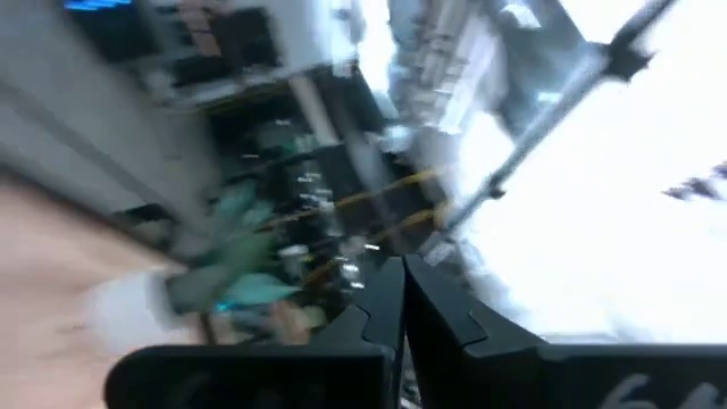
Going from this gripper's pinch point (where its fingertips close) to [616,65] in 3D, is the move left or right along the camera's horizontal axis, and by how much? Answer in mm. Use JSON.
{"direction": "right", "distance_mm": 1248}

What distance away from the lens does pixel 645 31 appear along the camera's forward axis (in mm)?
1638

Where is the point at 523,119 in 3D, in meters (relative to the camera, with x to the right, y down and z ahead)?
(1.321, -0.746, 3.098)

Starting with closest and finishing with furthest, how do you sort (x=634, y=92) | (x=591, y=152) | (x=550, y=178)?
1. (x=634, y=92)
2. (x=591, y=152)
3. (x=550, y=178)

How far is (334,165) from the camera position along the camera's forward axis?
532.1cm

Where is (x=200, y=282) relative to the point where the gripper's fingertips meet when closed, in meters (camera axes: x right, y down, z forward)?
(-0.207, 0.069, 0.324)

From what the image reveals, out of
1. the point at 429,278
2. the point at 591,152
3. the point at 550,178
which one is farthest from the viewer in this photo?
the point at 550,178

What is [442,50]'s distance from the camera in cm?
358.4

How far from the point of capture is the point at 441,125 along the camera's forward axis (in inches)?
170.43

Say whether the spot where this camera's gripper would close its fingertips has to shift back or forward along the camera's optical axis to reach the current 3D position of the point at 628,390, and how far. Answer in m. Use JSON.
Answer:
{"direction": "back", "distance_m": 0.074}

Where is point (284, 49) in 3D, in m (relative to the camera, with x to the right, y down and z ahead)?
(-1.020, -1.962, 4.531)

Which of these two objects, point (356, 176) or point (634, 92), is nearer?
point (634, 92)

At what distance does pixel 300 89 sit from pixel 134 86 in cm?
222.4

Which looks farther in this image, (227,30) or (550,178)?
(227,30)

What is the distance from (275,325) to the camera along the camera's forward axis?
2093 mm

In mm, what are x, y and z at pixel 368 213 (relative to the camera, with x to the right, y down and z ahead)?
(23, 69, 5101)

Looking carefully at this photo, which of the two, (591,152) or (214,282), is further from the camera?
(591,152)

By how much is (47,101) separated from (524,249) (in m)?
3.833

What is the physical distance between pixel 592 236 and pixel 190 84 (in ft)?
14.643

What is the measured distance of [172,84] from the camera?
4.236 meters

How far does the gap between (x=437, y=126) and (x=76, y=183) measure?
3.522 metres

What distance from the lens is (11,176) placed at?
37.2 cm

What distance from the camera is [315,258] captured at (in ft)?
15.965

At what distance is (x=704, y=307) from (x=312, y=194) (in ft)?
13.575

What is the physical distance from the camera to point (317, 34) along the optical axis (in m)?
4.588

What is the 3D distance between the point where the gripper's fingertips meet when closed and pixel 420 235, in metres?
5.013

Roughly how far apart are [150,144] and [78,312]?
3706 millimetres
